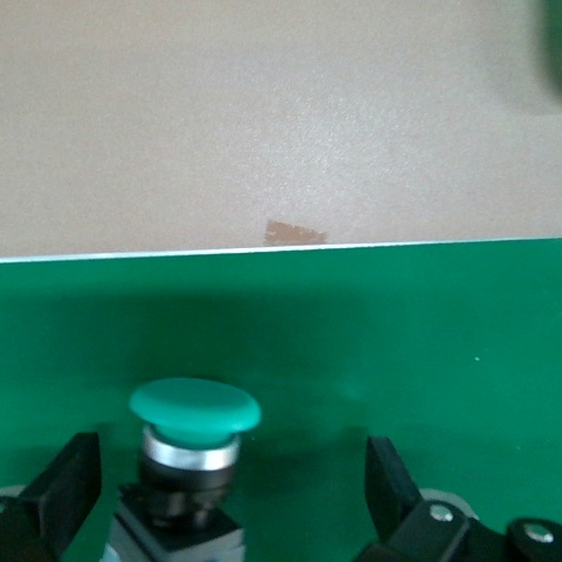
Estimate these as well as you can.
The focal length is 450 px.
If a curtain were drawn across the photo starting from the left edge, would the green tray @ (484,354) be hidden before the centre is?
no
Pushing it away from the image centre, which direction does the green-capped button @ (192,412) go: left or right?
left
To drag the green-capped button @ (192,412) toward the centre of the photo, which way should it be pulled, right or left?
right
